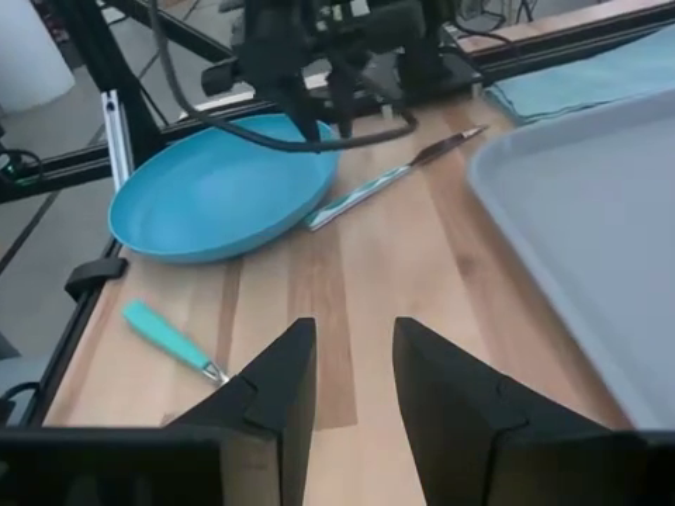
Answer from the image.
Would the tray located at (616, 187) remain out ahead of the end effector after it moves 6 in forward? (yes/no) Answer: Yes.
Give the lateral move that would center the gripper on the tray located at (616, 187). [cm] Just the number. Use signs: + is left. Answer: -23.8
